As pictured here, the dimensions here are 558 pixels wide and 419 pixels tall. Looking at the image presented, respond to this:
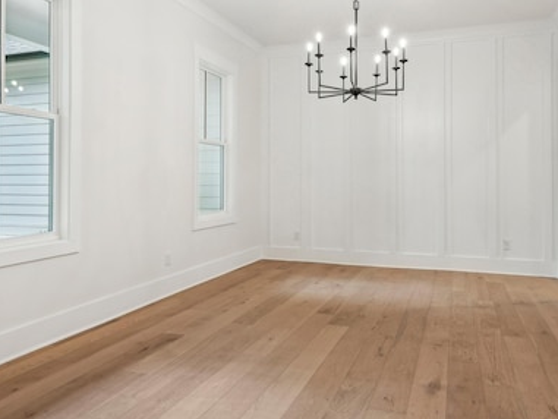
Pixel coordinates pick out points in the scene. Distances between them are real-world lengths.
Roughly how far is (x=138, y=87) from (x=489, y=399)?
3401 mm

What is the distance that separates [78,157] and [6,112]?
53 cm

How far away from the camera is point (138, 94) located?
3.89 m

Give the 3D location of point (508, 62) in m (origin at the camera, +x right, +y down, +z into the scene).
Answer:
(2.65, -1.70, 4.89)

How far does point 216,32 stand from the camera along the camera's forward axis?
5025 millimetres

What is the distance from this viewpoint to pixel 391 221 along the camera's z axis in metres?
5.56

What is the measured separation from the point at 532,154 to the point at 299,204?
2905 mm

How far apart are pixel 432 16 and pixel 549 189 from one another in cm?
233

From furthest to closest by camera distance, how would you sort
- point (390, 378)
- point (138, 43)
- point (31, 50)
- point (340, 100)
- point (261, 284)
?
1. point (340, 100)
2. point (261, 284)
3. point (138, 43)
4. point (31, 50)
5. point (390, 378)

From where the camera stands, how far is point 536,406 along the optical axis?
6.85 ft

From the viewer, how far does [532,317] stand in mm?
3459

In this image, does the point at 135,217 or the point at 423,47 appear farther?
the point at 423,47

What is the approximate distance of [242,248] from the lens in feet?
18.9

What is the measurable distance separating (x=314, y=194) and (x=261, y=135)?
110 centimetres

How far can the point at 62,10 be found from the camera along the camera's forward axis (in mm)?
3211

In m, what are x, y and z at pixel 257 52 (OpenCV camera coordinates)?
(-0.28, -2.12, 6.02)

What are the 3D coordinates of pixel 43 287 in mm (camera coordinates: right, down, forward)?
(-1500, 495, 3127)

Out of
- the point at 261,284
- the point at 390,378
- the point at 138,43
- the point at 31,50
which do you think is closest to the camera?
the point at 390,378

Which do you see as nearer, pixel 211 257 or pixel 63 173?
pixel 63 173

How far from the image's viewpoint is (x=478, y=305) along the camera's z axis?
383cm

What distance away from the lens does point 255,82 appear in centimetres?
603

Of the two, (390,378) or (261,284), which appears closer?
(390,378)

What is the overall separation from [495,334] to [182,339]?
2166 mm
